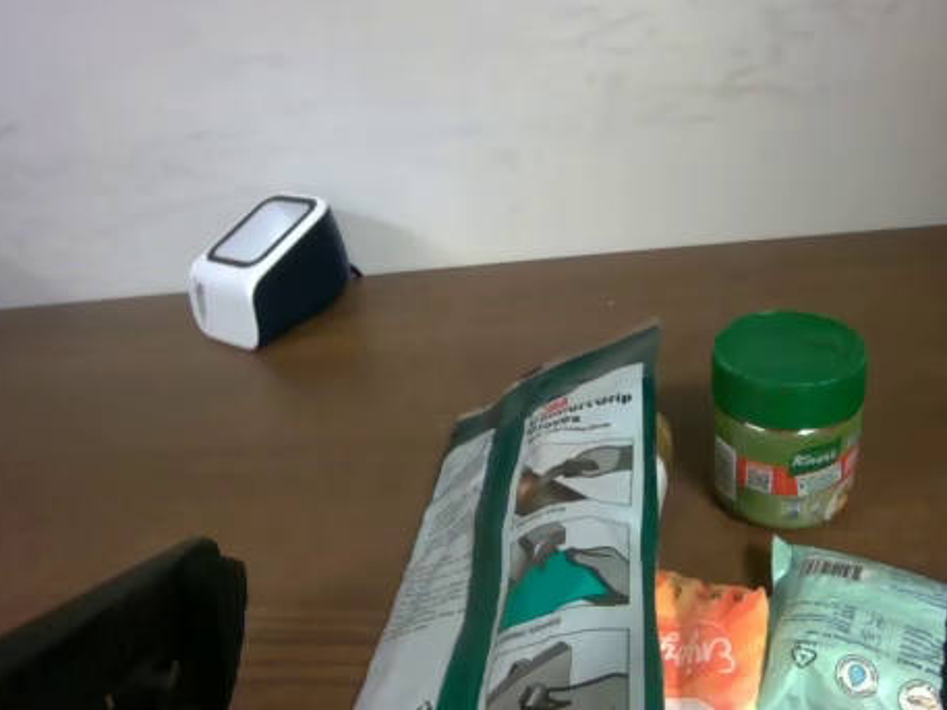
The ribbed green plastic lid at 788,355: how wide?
Around 6.1 cm across.
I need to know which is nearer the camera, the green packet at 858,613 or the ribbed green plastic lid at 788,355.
The closer one is the green packet.
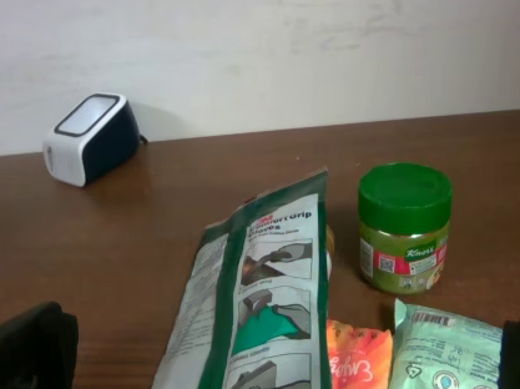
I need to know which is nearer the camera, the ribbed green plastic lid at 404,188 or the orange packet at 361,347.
The closer one is the orange packet.
